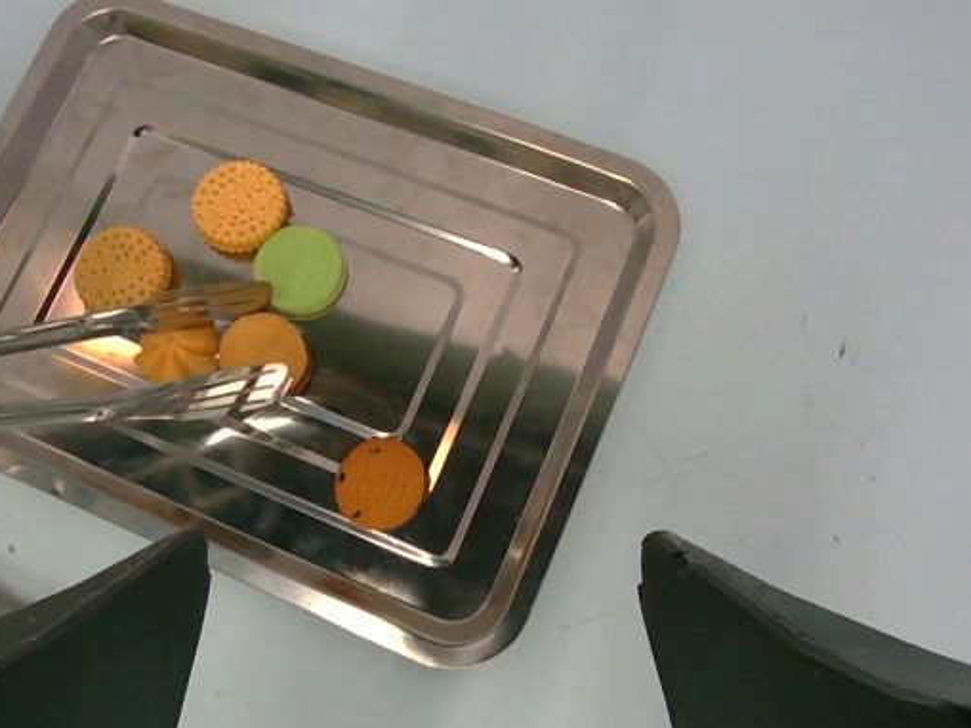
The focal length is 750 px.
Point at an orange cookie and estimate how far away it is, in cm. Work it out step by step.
Position in the image: (266, 349)
Edge pixels: (225, 332), (311, 363)
Size in pixels = √((311 − 225)² + (363 − 332)²) = 91 px
Actual size ≈ 4.6 cm
Distance from the camera = focal length × actual size ÷ size in pixels = 750 × 4.6 ÷ 91 = 37.9 cm
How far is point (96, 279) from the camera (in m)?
0.367
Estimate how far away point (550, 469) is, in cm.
34.5
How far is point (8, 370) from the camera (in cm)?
37.5
